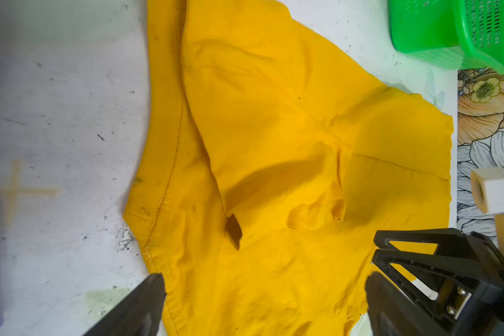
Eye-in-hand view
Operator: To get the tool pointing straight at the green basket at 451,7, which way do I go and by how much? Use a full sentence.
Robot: The horizontal and vertical correction to target the green basket at 451,7 is 23.5 centimeters to the right and 12.3 centimeters up.
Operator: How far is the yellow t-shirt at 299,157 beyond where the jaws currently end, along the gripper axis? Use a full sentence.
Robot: Along the tool axis, the yellow t-shirt at 299,157 sits beyond the tool tip by 14.3 centimeters.
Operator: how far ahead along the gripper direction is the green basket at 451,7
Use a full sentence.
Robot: The gripper's remaining advance to be level with the green basket at 451,7 is 26.3 centimeters.
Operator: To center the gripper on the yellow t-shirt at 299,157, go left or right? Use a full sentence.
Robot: Horizontally, the yellow t-shirt at 299,157 is offset from the gripper to the right.
